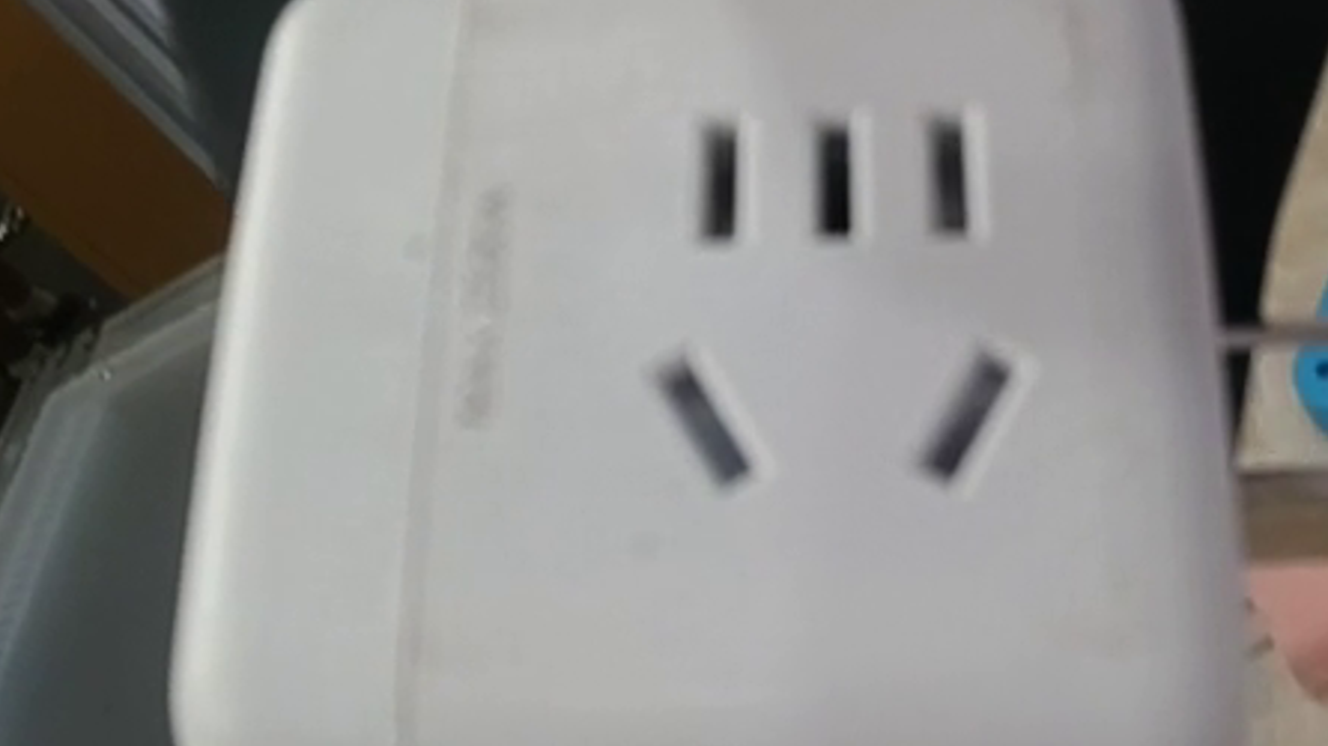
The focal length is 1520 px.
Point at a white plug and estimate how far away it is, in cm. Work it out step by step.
Pixel: (714, 481)
Endpoints: (206, 418), (1217, 394)
Size in the image = sqrt((1217 - 206)^2 + (418 - 394)^2) = 1011 px
Physical size: about 5.6 cm
Depth = focal length * physical size / size in the image = 1520 * 5.6 / 1011 = 8.4 cm
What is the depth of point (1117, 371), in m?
0.079
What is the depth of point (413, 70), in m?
0.088
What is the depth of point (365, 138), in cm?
8.7
